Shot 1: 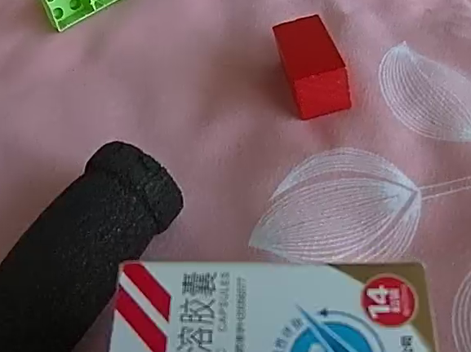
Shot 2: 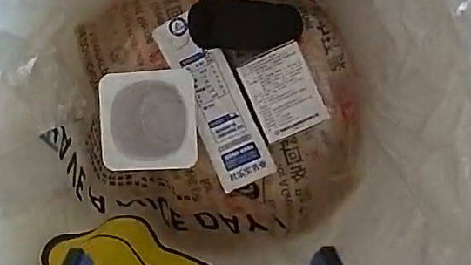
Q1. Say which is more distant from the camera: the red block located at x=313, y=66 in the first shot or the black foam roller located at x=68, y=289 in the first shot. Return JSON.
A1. {"answer": "red block"}

